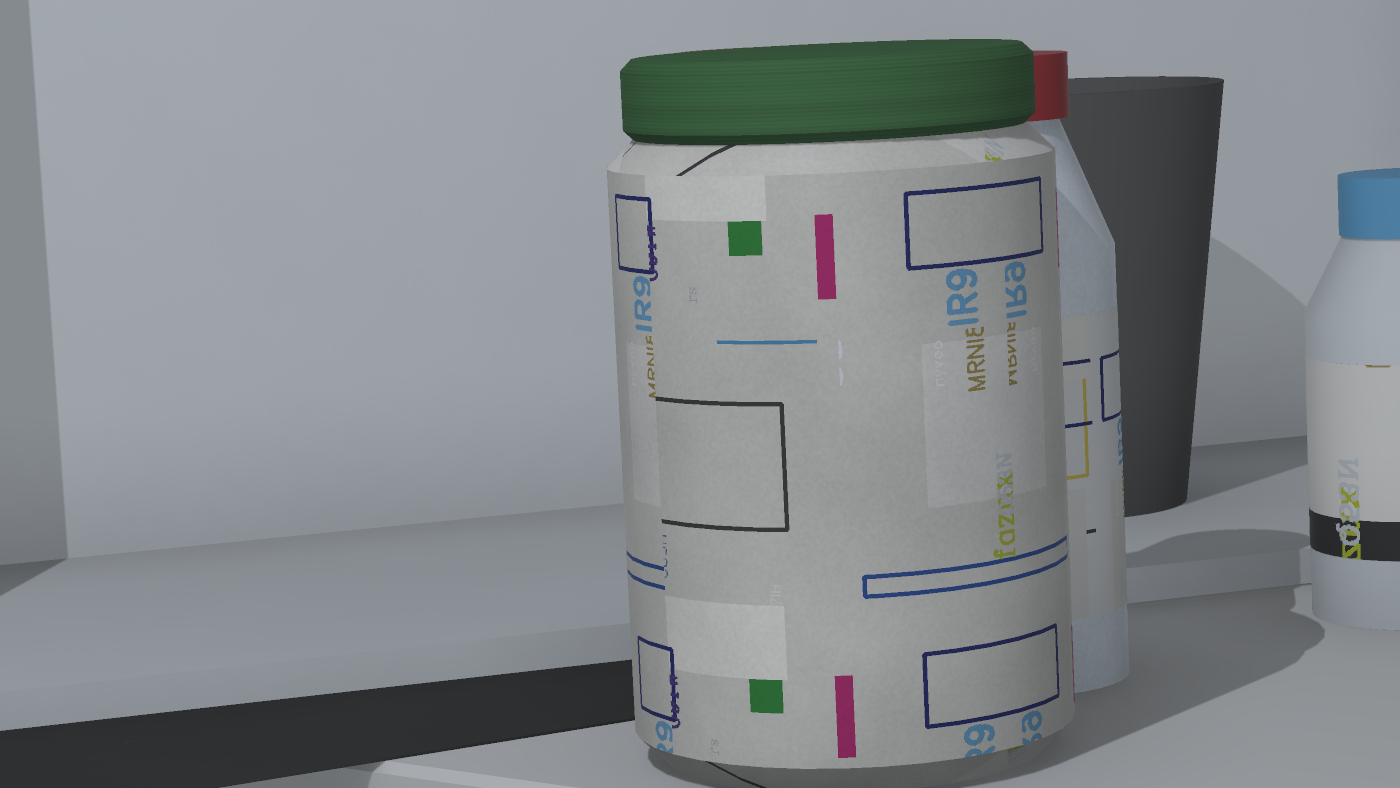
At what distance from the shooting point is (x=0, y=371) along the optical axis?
90.8 cm

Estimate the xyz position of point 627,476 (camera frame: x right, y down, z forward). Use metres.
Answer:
(-0.014, 0.015, 0.690)

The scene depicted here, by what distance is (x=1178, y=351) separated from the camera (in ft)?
2.964

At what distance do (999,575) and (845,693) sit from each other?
3.6 cm

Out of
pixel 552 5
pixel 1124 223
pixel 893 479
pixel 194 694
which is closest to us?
pixel 893 479

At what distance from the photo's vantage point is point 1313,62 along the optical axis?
101.3cm

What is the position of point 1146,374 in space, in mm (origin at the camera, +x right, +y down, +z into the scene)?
(108, -5, 897)

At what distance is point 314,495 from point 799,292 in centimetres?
30.8

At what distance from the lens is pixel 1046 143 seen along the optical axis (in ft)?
2.244

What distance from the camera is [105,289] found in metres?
0.914

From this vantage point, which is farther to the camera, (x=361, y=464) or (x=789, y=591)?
(x=361, y=464)

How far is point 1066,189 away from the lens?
0.739 meters

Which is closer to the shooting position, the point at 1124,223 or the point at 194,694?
the point at 194,694

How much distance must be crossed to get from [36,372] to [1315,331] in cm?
31.7

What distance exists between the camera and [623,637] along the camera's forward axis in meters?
0.798

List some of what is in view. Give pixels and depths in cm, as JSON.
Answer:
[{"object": "jar", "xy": [842, 413], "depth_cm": 65.6}]

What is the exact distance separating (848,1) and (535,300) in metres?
0.114

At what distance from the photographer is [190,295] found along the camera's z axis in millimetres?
921
